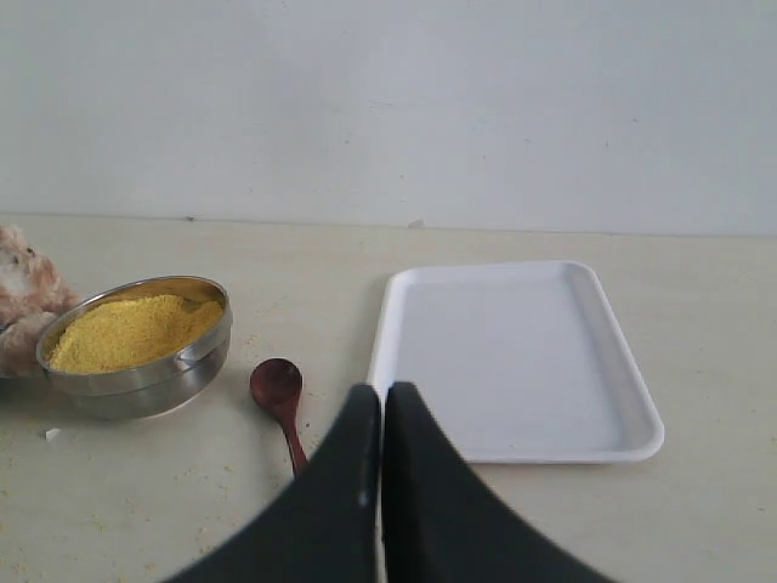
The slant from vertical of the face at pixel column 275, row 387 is 73 deg.
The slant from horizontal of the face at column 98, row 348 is 17 deg.
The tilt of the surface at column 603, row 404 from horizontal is 3 deg.
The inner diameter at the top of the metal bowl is 13.4 cm.
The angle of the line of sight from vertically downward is 61 deg.
